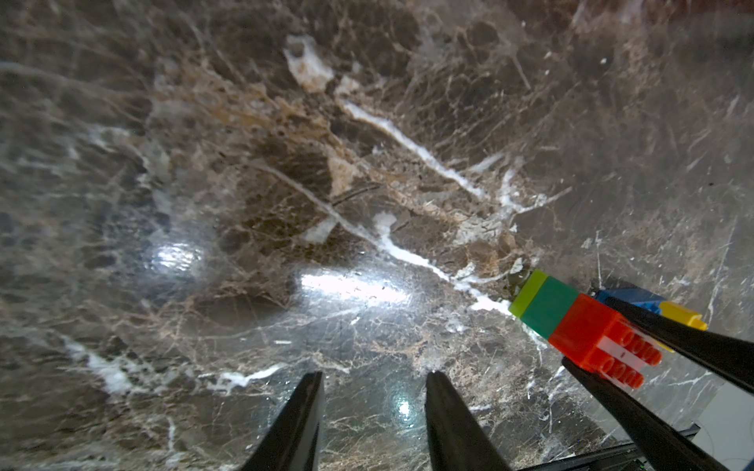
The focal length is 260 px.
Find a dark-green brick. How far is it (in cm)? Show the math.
Pixel: (548, 309)
Endpoints: (533, 330), (564, 284)
Apparent size = √((564 - 533)² + (330 - 284)²) = 55 px
Real size ≈ 3.2 cm
Depth = focal length · real size / apparent size = 260 · 3.2 / 55 = 15.1 cm
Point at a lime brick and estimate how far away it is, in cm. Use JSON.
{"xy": [527, 295], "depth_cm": 16.8}
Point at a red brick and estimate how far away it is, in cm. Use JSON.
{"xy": [587, 330], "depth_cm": 13.8}
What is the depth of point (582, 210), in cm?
16.9
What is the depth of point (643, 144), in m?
0.17
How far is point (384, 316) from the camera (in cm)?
13.8
